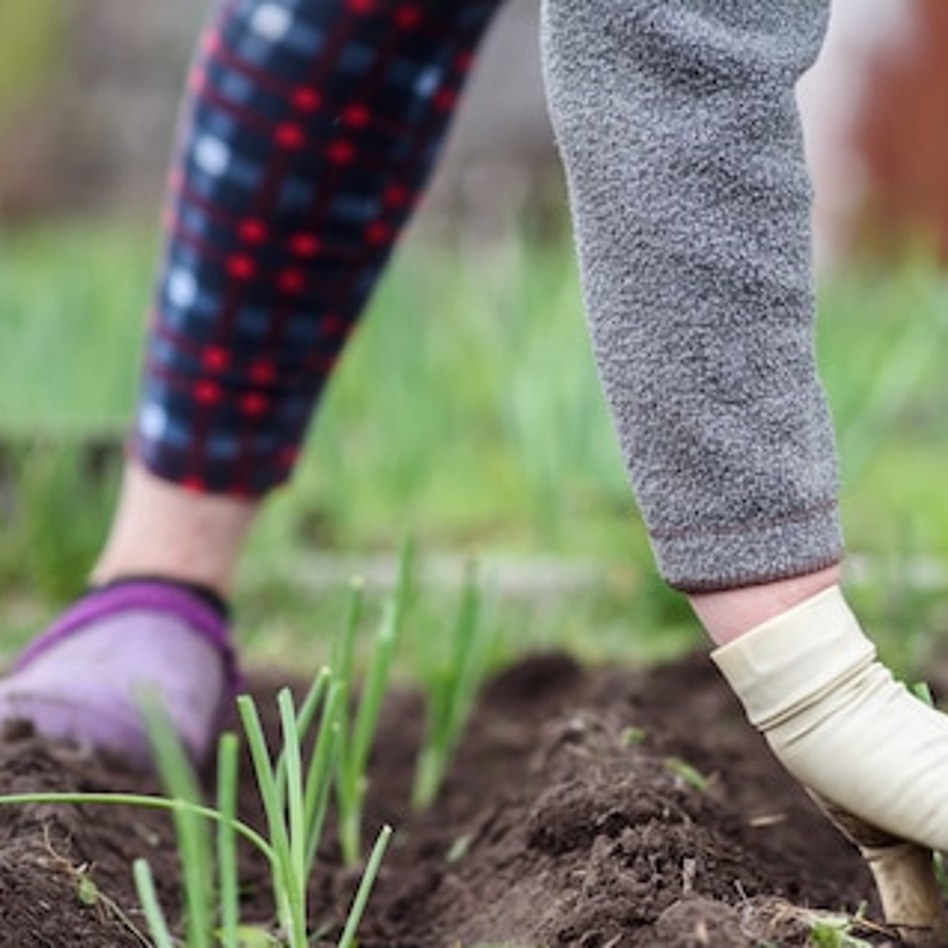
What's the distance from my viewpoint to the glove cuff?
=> about 4ft
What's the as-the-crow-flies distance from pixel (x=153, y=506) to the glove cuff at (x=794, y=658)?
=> about 2ft
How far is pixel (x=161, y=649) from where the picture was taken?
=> about 6ft
